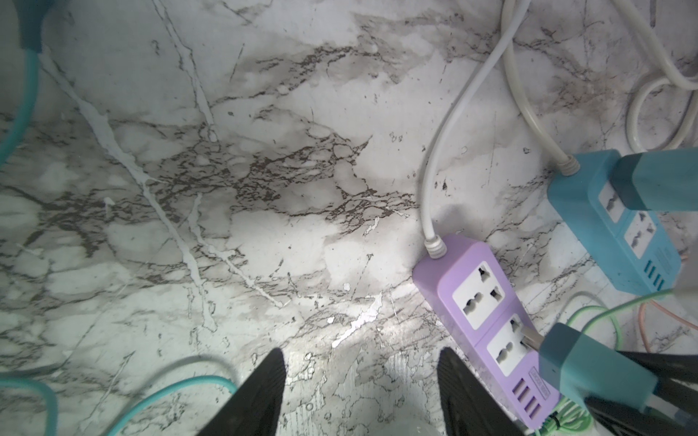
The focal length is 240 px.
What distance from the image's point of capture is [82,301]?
122 millimetres

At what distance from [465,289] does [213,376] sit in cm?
16.2

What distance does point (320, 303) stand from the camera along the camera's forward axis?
0.160 meters

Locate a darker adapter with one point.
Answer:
[657,181]

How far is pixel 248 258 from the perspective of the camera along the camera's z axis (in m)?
0.144

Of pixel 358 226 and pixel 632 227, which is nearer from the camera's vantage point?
pixel 358 226

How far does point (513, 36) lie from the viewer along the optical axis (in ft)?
0.594

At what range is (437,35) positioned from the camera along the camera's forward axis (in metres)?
0.165

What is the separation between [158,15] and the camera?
12.0 centimetres

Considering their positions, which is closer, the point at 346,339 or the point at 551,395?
the point at 346,339

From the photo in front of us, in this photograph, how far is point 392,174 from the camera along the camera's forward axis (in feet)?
0.544

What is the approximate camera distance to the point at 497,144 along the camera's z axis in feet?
0.624

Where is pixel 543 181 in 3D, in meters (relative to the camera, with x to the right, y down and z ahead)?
(0.160, -0.033, 0.209)

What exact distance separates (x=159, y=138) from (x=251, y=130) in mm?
44

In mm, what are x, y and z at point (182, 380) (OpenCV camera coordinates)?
(-99, 85, 139)

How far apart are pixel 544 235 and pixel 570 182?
0.151 feet

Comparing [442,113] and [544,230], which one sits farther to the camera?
[544,230]

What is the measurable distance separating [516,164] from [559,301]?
135mm
